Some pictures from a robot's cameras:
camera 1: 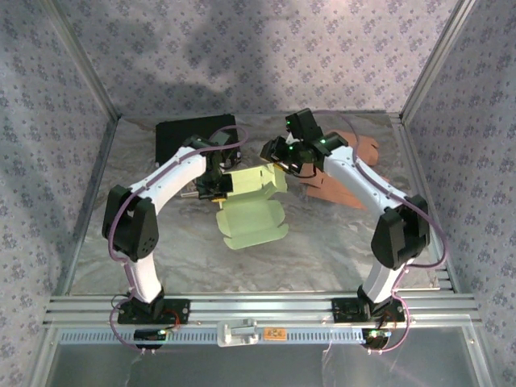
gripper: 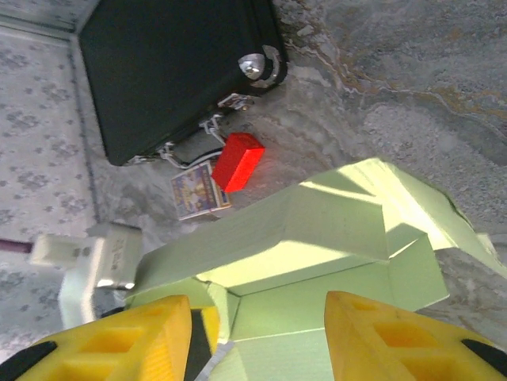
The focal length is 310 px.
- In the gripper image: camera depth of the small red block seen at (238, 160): 321mm.
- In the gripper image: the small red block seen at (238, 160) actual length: 68mm.
